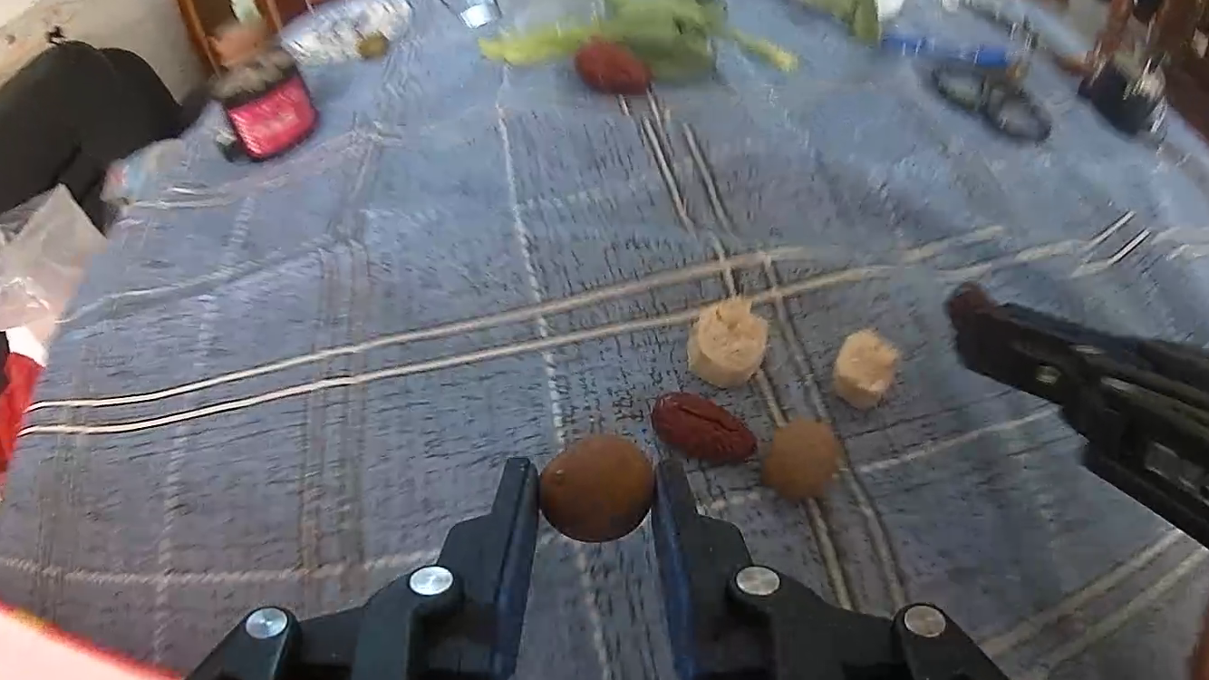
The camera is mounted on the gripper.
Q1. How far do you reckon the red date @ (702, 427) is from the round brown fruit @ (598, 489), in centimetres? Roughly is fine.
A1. 6 cm.

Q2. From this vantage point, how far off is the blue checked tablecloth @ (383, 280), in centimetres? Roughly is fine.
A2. 22 cm.

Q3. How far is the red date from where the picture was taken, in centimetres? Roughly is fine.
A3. 16 cm.

